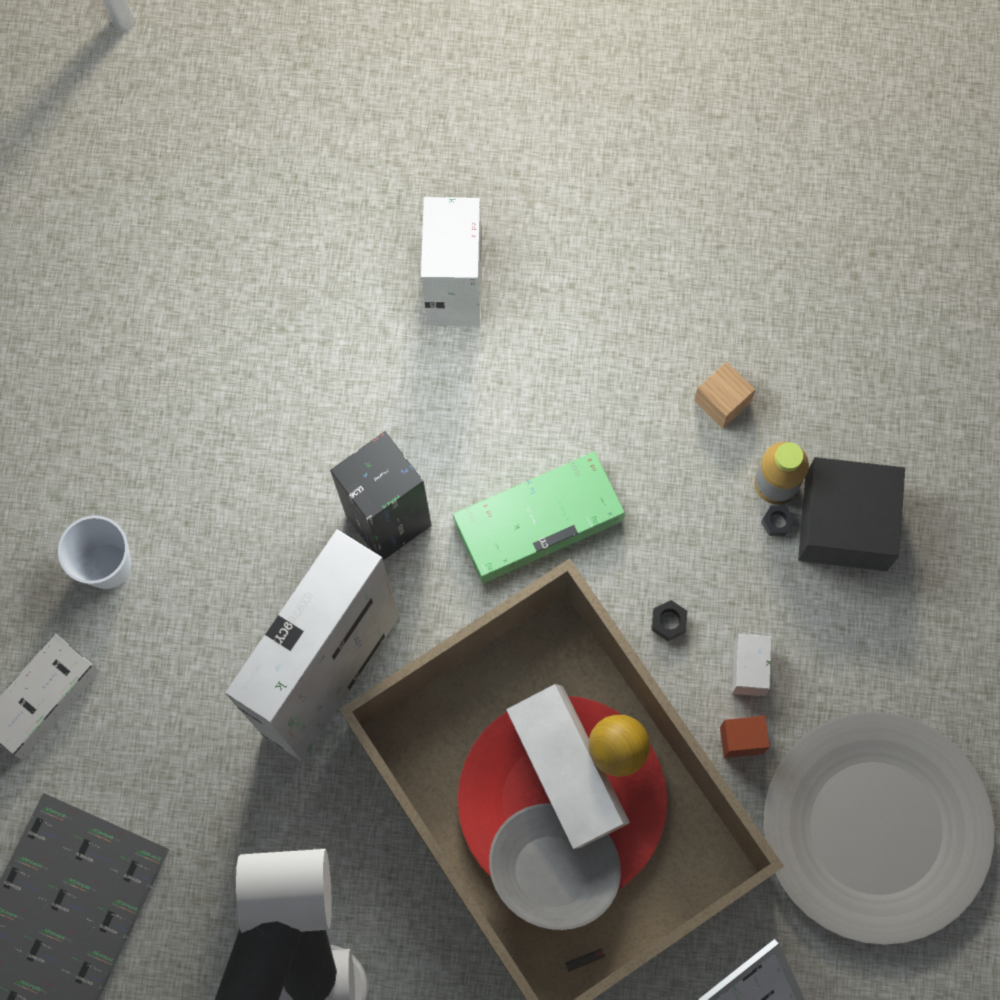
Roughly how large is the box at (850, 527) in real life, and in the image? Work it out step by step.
True size ≈ 12.1 cm
Opposite edges: (846, 566), (858, 462)
Size in the image = √((858 − 846)² + (566 − 462)²) = 105 px
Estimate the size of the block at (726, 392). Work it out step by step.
True size ≈ 5.8 cm
Opposite edges: (706, 412), (742, 377)
Size in the image = √((742 − 706)² + (412 − 377)²) = 50 px
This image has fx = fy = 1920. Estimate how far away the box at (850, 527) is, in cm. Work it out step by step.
Depth = focal length × true size / size in the image = 1920 × 12.1 / 105 = 221.3 cm
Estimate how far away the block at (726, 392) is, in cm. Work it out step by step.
Depth = focal length × true size / size in the image = 1920 × 5.8 / 50 = 222.7 cm
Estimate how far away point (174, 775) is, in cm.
216.1
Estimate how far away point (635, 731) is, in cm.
206.0
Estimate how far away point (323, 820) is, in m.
2.146
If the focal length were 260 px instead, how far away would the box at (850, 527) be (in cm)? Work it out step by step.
Depth = focal length × true size / size in the image = 260 × 12.1 / 105 = 30.0 cm
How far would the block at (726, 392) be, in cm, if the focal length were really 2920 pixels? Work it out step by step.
Depth = focal length × true size / size in the image = 2920 × 5.8 / 50 = 338.7 cm
